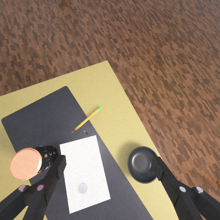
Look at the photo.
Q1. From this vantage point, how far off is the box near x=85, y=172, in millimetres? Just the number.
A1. 276

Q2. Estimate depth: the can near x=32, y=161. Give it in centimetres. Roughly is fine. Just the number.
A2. 23

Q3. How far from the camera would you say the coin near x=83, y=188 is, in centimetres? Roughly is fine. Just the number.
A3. 26

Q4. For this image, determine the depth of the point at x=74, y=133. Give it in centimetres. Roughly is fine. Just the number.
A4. 37

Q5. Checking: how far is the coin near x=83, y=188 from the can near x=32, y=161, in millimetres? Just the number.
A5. 138

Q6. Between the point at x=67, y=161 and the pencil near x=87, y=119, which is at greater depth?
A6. pencil near x=87, y=119

